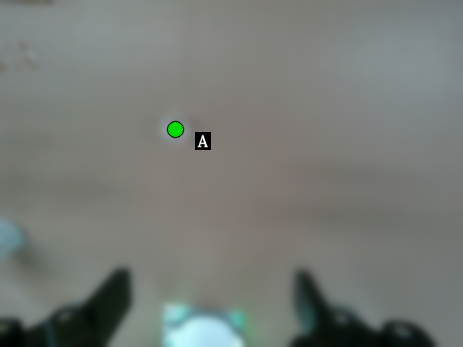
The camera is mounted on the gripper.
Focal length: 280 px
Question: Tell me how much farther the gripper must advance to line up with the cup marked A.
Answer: 39.5 centimeters

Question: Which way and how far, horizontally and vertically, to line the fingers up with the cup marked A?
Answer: Left: 9.8 centimeters, then up: 10.2 centimeters

